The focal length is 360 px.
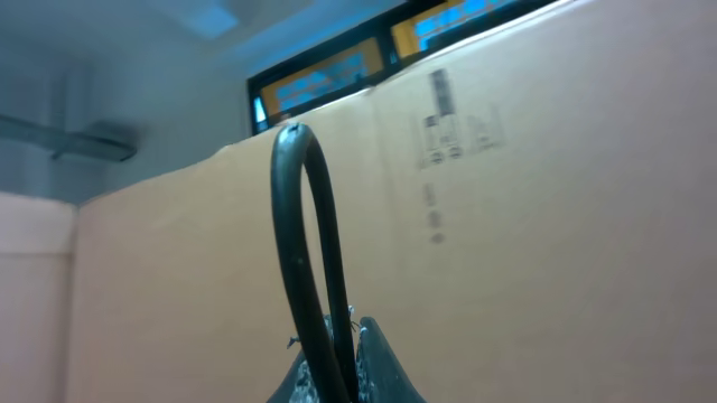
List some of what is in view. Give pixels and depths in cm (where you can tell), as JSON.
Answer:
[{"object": "black cable", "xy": [299, 258]}, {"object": "big tan cardboard wall", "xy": [560, 246], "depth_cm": 39.8}]

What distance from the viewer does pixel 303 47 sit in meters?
3.029

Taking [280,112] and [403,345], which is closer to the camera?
[403,345]

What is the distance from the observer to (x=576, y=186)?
1.320 ft

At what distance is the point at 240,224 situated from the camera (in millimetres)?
625

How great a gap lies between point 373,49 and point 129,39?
2.115 metres

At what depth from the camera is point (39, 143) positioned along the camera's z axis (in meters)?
3.117

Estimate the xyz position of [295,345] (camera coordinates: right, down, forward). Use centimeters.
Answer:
(-8.9, 21.4, 53.3)

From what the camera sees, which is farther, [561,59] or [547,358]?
[561,59]

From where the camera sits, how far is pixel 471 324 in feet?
1.398

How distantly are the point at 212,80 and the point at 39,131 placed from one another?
148.4 centimetres

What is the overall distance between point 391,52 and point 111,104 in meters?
2.793

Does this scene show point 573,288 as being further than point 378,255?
No

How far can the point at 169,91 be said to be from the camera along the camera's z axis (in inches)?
131.18

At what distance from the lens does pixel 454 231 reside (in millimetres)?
456

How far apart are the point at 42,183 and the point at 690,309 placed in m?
4.296

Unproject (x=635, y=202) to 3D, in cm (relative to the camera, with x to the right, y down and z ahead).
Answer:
(29.2, 0.2, 37.5)

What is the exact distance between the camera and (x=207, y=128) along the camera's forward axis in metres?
3.193
